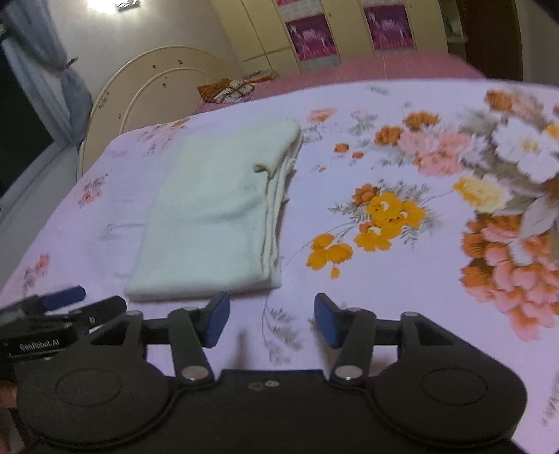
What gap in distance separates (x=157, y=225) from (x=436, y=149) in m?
0.364

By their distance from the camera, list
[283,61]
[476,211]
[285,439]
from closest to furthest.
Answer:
[285,439], [476,211], [283,61]

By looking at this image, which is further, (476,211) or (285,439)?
(476,211)

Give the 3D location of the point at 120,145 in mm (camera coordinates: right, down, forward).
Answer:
(-497, -300, 690)

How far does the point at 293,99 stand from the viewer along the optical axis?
19.88 inches

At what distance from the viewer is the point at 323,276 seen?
0.215 metres

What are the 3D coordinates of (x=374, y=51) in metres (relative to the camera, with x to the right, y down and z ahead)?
(0.903, -1.723, 1.810)

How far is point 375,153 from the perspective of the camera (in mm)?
301

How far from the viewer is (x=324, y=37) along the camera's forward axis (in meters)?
1.845

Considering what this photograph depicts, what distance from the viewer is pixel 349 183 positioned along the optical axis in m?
0.281

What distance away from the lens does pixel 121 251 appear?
1.166 ft

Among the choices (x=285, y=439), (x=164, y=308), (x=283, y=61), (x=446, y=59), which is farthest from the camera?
(x=283, y=61)

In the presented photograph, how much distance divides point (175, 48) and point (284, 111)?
166.6 centimetres

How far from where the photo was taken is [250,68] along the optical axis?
2.272m

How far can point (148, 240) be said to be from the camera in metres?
0.292

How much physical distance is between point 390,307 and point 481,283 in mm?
80

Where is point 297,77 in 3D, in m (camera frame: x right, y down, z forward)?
(0.161, -1.212, 1.690)

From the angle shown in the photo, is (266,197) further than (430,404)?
Yes

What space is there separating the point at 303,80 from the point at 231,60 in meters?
1.024

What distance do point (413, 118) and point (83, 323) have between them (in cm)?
47.2

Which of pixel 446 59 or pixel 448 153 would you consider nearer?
pixel 448 153

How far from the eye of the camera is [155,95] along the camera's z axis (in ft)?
4.447

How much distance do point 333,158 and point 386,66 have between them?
1486 mm
